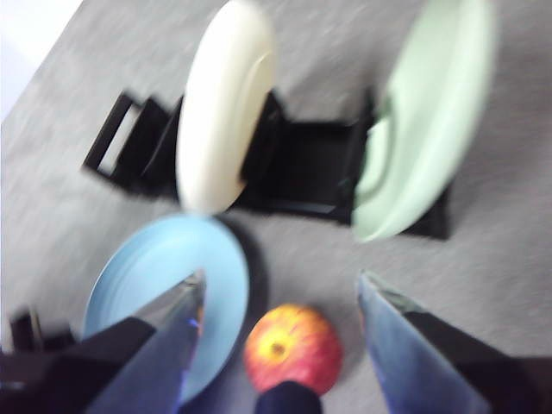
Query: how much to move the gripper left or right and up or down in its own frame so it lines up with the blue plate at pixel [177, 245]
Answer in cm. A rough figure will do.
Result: Move the gripper 12 cm to the left and 13 cm down.
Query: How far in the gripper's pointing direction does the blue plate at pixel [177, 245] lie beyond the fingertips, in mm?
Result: The blue plate at pixel [177, 245]: 279 mm.
